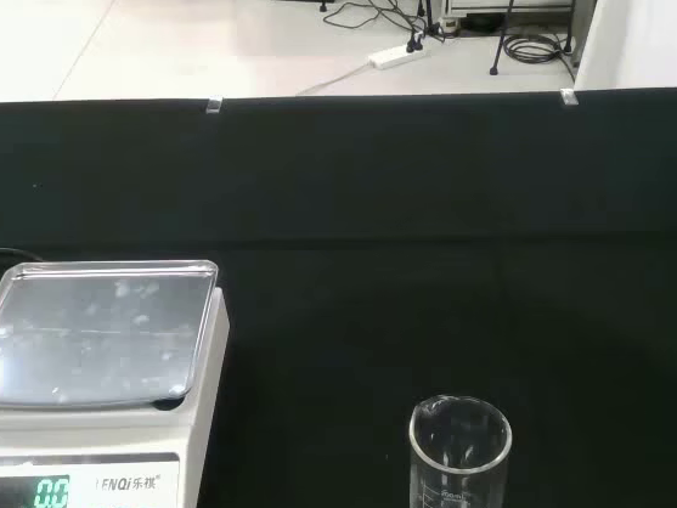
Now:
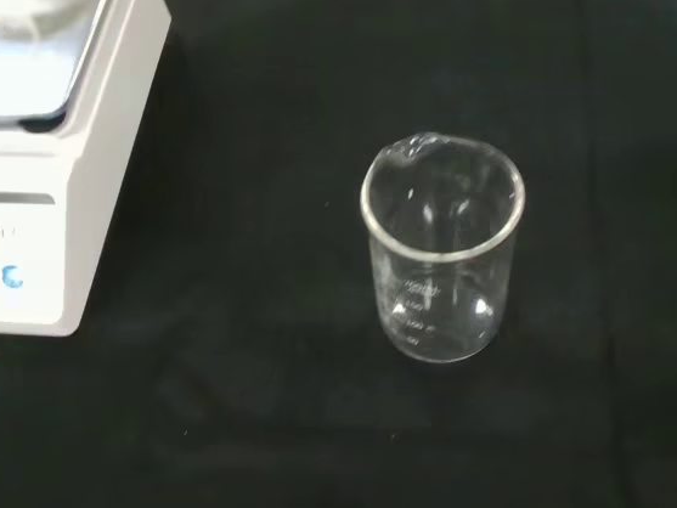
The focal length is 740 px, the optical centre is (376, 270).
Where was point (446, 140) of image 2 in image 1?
[456, 399]
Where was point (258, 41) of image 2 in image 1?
[293, 340]
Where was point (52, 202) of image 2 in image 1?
[177, 458]
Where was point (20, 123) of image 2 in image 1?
[153, 403]
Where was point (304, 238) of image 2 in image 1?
[347, 478]
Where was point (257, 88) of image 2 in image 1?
[297, 372]
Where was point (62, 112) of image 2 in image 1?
[185, 393]
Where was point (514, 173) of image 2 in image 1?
[504, 417]
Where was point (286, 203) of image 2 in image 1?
[330, 453]
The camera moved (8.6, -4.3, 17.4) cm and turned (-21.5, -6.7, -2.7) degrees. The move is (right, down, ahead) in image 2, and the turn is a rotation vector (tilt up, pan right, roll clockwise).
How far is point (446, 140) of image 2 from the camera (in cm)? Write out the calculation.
In image 1: (456, 399)
Lens distortion: small
Without the rotation = (456, 399) rotated by (21.5, 6.7, 2.7) degrees = (547, 123)
Parallax in x = 547 - 446 = 101 px
Pixels from centre = 547 - 376 = 171 px
Depth = (focal length × move right - pixels from centre × move ahead) / parallax = (740 × 8.6 - 171 × 17.4) / 101 = (6364 - 2975.4) / 101 = 3388.6 / 101 = 33.6 cm
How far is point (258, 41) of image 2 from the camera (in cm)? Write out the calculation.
In image 1: (293, 340)
Lens distortion: small
Without the rotation = (293, 340) rotated by (21.5, 6.7, 2.7) degrees = (383, 55)
Parallax in x = 383 - 258 = 125 px
Pixels from centre = 383 - 376 = 7 px
Depth = (focal length × move right - pixels from centre × move ahead) / parallax = (740 × 8.6 - 7 × 17.4) / 125 = (6364 - 121.8) / 125 = 6242.2 / 125 = 49.9 cm
